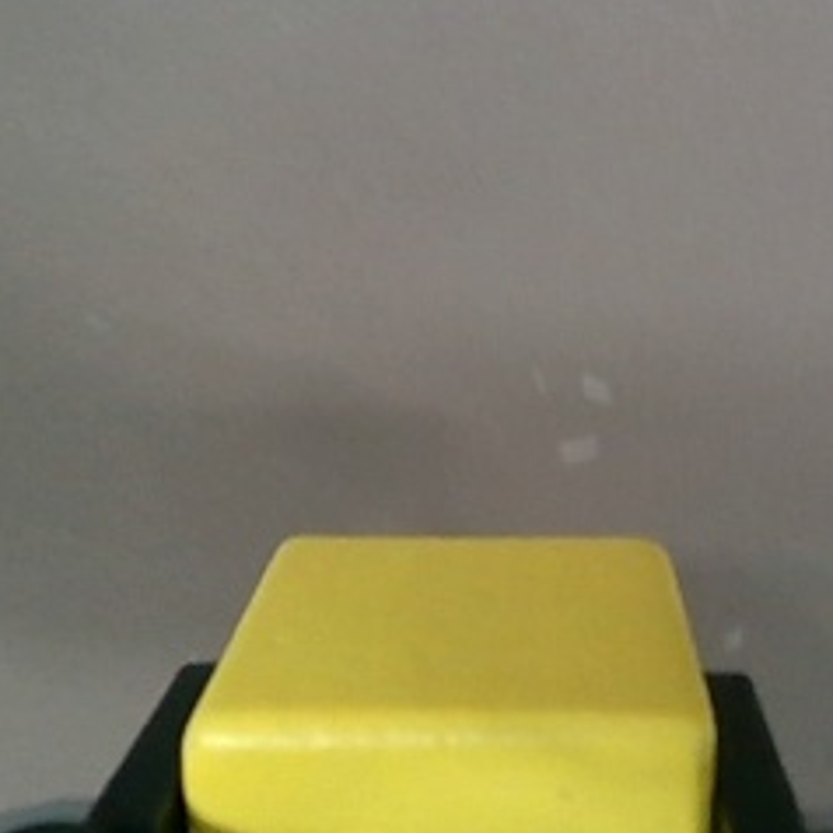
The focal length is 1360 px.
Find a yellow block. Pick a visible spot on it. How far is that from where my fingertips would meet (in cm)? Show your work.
Where the fingertips would meet: at (476, 747), depth ≈ 16.4 cm
Yellow block: at (453, 736), depth ≈ 13.0 cm
Forward = object depth - fingertip depth = 13.0 - 16.4 = -3.4 cm
Right of the fingertips ≈ 0.0 cm
Down from the fingertips ≈ -1.3 cm
Distance = √(forward² + right² + down²) = √((-3.4)² + 0.0² + (-1.3)²) = 3.6 cm
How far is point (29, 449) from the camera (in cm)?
22.8
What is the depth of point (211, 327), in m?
0.224
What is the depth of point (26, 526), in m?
0.231
